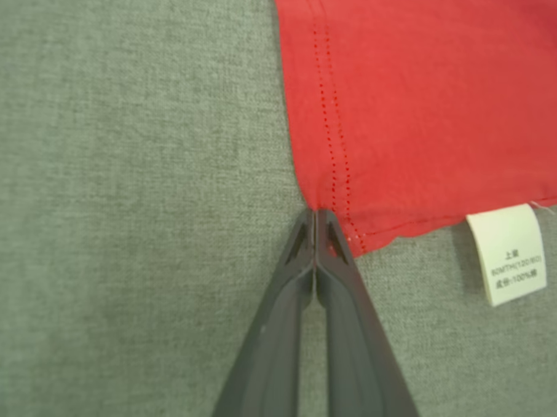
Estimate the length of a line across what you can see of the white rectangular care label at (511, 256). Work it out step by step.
Real size ≈ 3.1 cm
Endpoints: (499, 209), (522, 296)
Apparent size = √((522 − 499)² + (296 − 209)²) = 90 px
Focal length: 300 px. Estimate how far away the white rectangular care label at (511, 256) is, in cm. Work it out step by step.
Distance from the camera = focal length × real size ÷ apparent size = 300 × 3.1 ÷ 90 = 10.3 cm
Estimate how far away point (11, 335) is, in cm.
7.1
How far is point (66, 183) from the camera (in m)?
0.078
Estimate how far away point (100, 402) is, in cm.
7.5
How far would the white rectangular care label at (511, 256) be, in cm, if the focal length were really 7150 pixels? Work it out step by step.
Distance from the camera = focal length × real size ÷ apparent size = 7150 × 3.1 ÷ 90 = 246.3 cm
